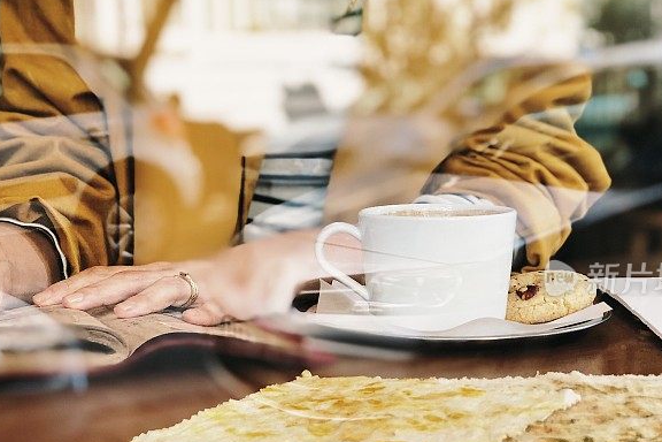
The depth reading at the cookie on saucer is 79 centimetres.
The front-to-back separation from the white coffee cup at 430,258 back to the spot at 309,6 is 41 centimetres.
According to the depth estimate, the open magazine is 66 centimetres from the camera.
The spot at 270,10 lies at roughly 114 centimetres from the camera.
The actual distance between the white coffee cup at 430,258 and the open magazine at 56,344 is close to 22 centimetres.
